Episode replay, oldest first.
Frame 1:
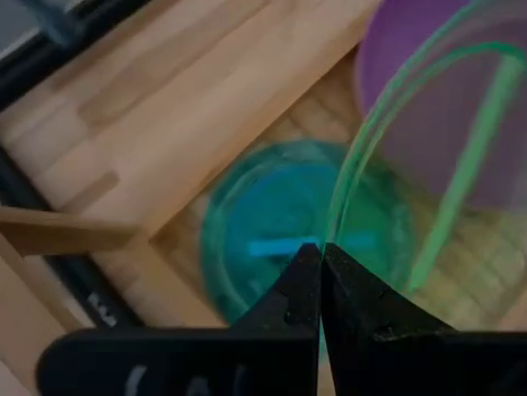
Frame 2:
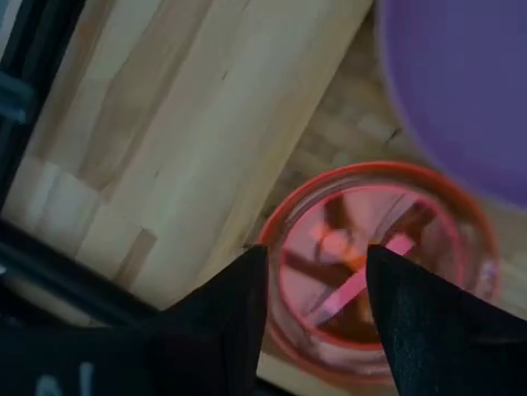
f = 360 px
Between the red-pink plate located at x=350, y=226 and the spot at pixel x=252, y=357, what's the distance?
15.9 cm
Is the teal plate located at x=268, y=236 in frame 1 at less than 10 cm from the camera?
no
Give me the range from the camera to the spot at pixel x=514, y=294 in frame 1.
25.6 cm
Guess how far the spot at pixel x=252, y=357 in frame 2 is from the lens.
8.3 cm
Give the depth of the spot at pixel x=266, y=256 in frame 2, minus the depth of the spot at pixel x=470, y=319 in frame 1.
-15.6 cm
